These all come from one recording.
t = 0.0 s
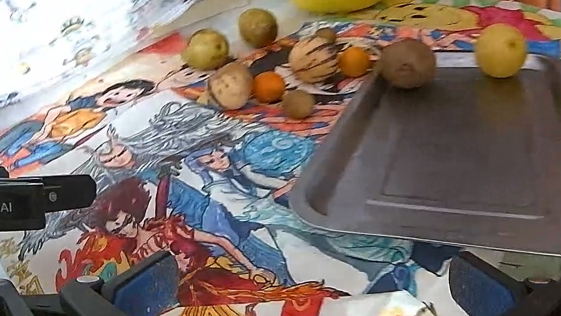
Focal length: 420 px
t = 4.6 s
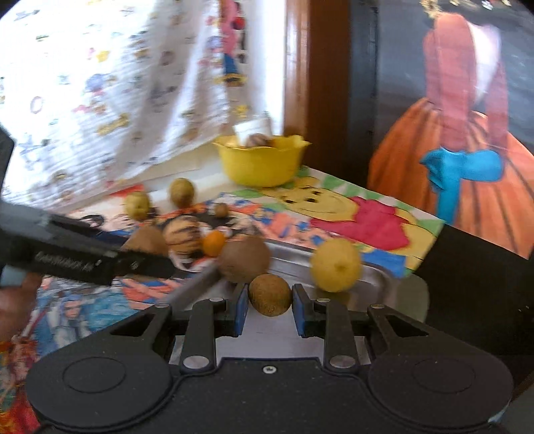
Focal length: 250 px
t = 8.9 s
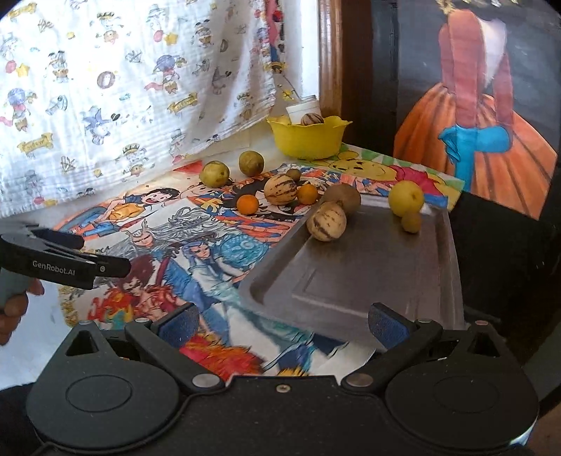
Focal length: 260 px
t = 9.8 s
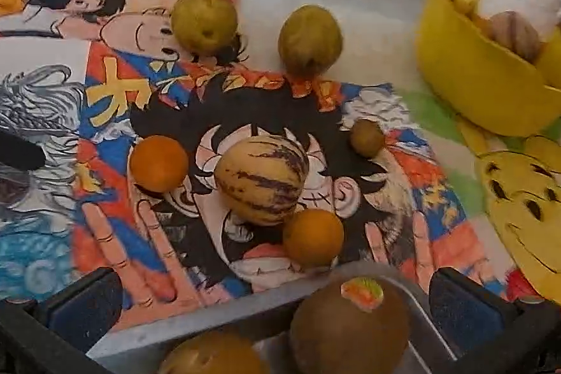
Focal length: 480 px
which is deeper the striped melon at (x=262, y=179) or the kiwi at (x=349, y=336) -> striped melon
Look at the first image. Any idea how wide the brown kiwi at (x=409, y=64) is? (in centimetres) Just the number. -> 5.5
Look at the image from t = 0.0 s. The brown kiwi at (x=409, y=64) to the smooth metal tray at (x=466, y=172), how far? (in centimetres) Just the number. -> 13.5
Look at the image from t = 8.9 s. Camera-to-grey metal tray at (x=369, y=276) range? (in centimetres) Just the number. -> 26.2
